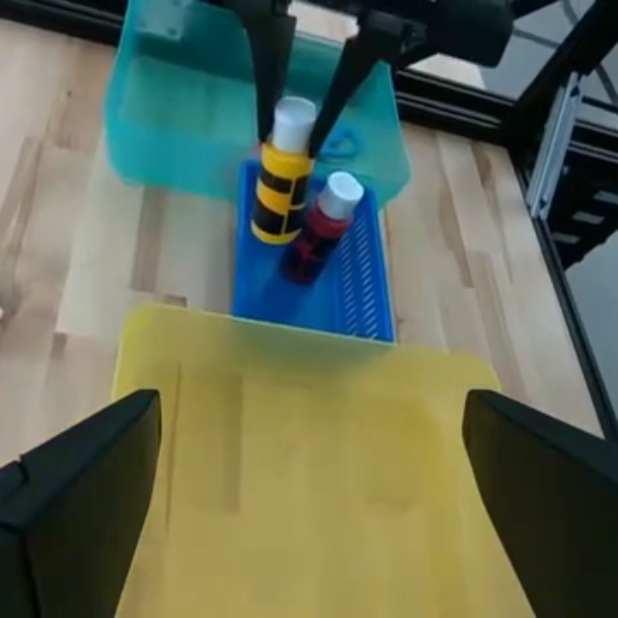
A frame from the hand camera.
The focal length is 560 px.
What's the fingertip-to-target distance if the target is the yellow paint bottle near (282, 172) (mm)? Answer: approximately 255 mm
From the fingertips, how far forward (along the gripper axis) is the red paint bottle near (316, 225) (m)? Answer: approximately 0.304 m
